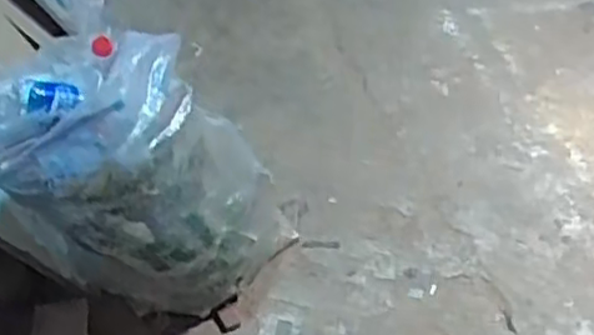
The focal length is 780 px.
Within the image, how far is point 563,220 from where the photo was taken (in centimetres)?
170.9

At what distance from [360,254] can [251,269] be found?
28.7 cm

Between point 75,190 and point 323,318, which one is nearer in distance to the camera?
point 75,190

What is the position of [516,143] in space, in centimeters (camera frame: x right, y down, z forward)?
(55.0, -6.1, 194.9)

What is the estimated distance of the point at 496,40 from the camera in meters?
2.395

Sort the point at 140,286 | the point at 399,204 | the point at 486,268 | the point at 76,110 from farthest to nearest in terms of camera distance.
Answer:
the point at 399,204
the point at 486,268
the point at 140,286
the point at 76,110

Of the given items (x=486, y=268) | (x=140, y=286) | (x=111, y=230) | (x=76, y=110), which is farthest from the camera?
(x=486, y=268)

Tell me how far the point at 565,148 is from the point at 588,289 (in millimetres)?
493

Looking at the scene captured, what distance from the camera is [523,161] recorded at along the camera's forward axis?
1.893 metres

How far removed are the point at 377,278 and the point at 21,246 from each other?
713mm

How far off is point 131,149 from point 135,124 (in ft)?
0.135

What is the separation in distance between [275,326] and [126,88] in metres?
0.577

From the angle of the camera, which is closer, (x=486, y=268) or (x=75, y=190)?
(x=75, y=190)

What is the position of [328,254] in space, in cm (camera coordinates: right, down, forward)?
(6.9, 18.9, 169.6)

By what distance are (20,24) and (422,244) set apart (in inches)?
53.29

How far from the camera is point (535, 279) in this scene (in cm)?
156.1

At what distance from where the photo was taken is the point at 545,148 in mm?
1940

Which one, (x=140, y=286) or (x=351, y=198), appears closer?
(x=140, y=286)

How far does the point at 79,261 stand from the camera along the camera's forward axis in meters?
1.399

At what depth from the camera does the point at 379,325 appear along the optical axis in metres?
1.516

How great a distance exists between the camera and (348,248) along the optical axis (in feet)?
5.595

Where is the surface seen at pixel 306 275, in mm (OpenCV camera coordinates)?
(20, 228, 1638)

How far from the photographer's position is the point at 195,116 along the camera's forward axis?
1.327 m
